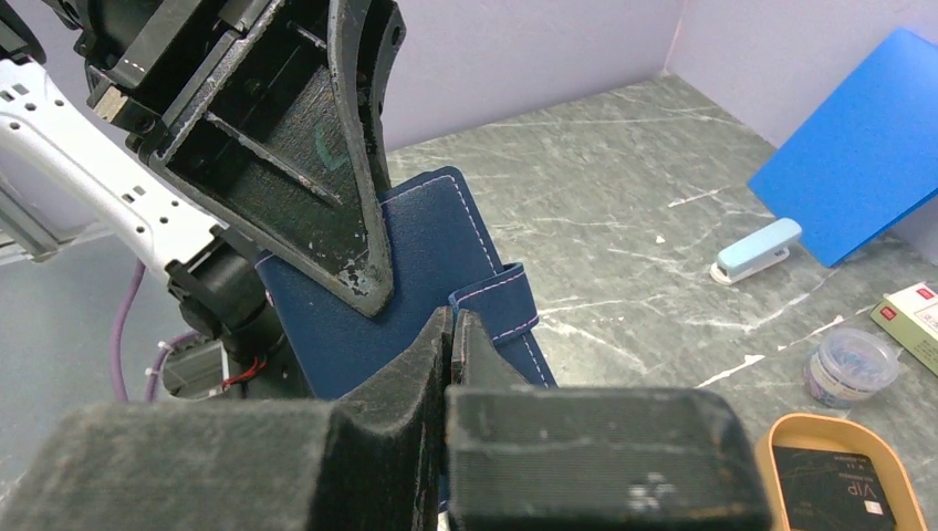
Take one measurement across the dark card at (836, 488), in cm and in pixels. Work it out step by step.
Real size ≈ 8.0 cm
Edge pixels: (782, 488), (882, 488)
Size in the image = 882 - 782 = 100 px
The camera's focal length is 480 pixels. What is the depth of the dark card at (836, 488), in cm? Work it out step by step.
Distance = focal length · real size / size in the image = 480 · 8.0 / 100 = 38.4 cm
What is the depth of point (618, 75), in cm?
85.1
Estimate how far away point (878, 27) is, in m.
0.552
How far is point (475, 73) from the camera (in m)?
0.730
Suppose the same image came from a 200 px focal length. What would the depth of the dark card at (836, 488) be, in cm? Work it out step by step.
Distance = focal length · real size / size in the image = 200 · 8.0 / 100 = 16.0 cm
